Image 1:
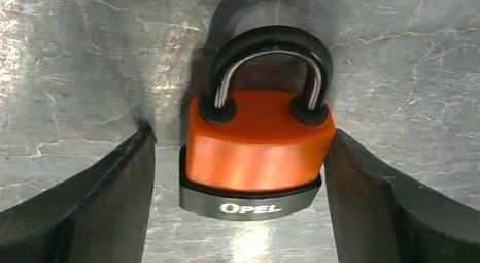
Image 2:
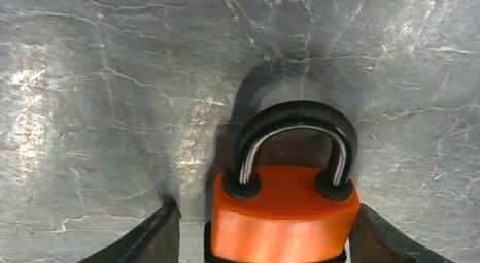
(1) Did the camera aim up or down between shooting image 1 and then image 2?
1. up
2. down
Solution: 1.
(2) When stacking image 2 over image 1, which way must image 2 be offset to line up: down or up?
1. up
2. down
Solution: 1.
